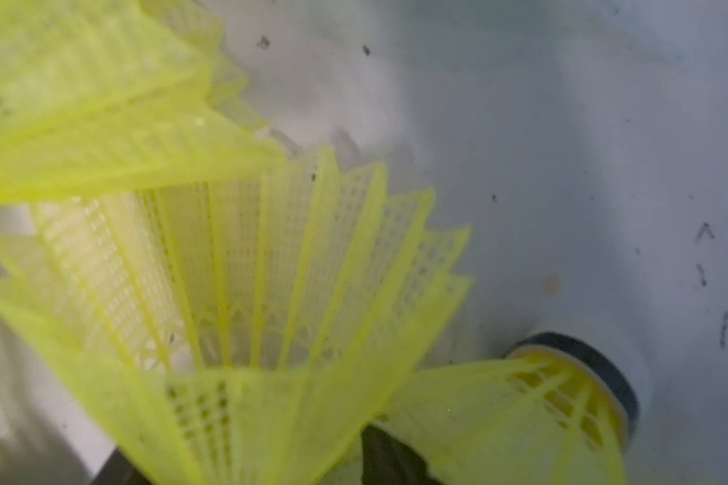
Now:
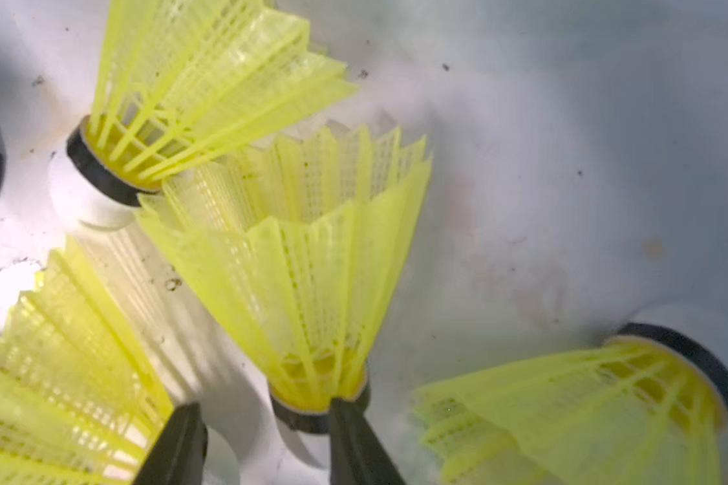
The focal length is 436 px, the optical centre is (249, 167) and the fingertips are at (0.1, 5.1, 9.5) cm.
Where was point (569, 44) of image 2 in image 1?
[498, 44]
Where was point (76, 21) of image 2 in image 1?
out of view
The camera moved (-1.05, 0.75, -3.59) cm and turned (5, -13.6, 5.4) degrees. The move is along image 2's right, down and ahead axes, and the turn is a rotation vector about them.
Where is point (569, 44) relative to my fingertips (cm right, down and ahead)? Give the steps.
In image 1: (498, 44)
Lens distortion: small
With the camera's turn undone = (498, 44) rotated by (-5, 13.6, -5.4) degrees = (636, 34)
Shift in x = 636 - 569 = 67 px
Pixels from centre = 636 - 249 = 387 px
Depth = (focal length * move right - pixels from centre * move ahead) / shift = (436 * (-1.05) - 387 * (-3.59)) / 67 = (-457.8 - (-1389.33)) / 67 = 931.53 / 67 = 13.9 cm
Right of the camera: about 10.2 cm
Down from the camera: about -3.7 cm
Offset = (right, down, depth) - fingertips = (10.2, -3.7, 13.9) - (0.1, 5.1, 9.5) = (10.1, -8.8, 4.4) cm
Between the fingers? no
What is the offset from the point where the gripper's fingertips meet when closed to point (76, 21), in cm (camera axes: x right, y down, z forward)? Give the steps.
In image 1: out of view, so can't triangulate
Depth: about 13.5 cm
Right of the camera: about -5.4 cm
Down from the camera: about -4.2 cm
Offset = (right, down, depth) - fingertips = (-5.4, -4.2, 13.5) - (0.1, 5.1, 9.5) = (-5.5, -9.3, 4.0) cm
Between the fingers? no
